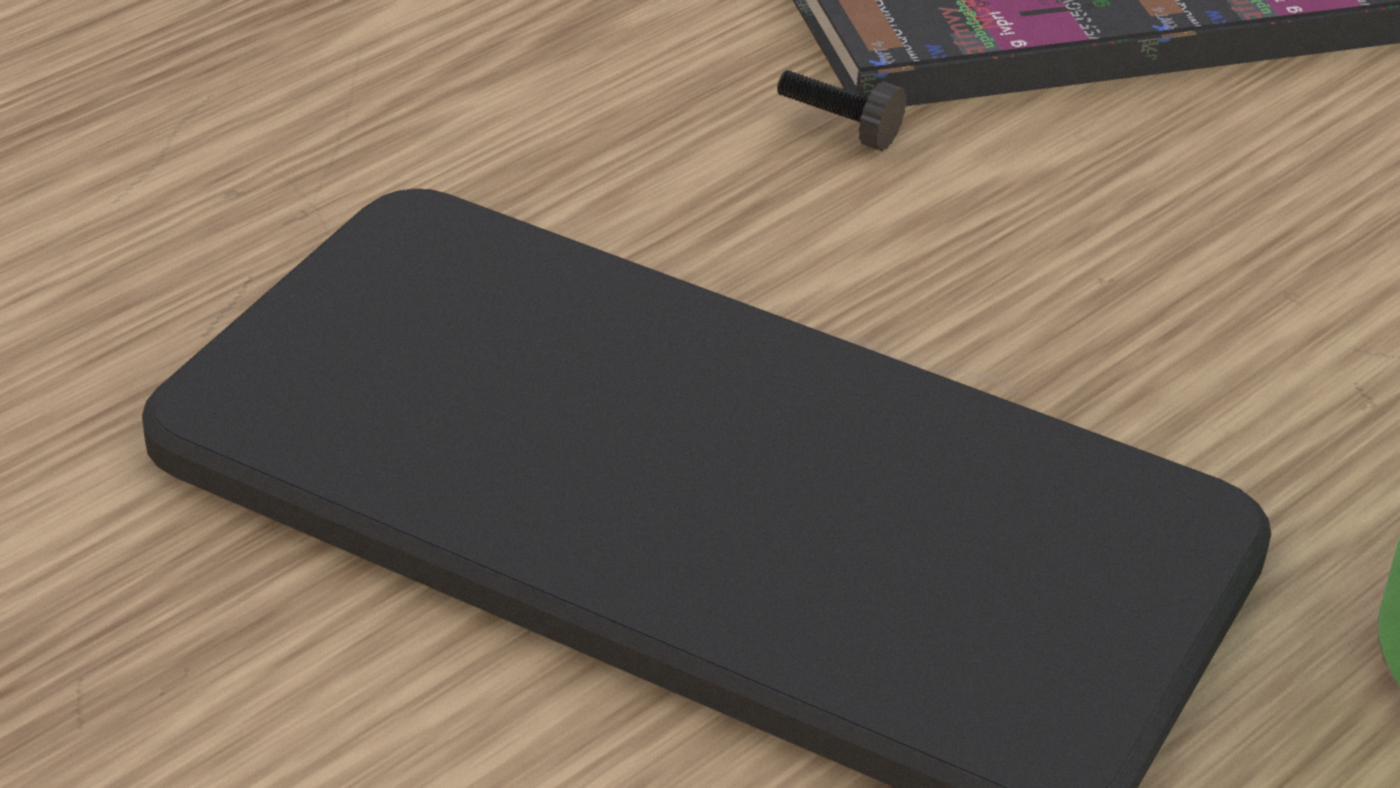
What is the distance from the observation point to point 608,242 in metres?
0.461

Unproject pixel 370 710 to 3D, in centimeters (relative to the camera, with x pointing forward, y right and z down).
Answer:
(37.5, -4.6, 4.4)

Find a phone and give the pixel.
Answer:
(721,500)

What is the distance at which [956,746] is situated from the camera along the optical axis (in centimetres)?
36.3

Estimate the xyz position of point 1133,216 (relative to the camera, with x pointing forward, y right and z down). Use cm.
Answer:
(47.3, 7.6, -3.1)

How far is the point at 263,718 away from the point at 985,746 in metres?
0.099

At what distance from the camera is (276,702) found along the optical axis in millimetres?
375

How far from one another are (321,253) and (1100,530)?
136mm

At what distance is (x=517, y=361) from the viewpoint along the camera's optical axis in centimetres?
42.2

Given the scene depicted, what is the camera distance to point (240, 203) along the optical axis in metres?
0.465

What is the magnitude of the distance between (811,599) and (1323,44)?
0.193 metres

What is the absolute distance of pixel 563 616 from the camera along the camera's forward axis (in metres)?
0.381

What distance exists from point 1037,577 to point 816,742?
0.044 m

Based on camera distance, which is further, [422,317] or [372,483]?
[422,317]

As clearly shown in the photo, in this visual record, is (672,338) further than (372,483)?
Yes

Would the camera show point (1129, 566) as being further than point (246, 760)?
Yes

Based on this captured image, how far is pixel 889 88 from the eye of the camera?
0.480 meters

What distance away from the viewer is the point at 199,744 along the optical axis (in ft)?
1.210
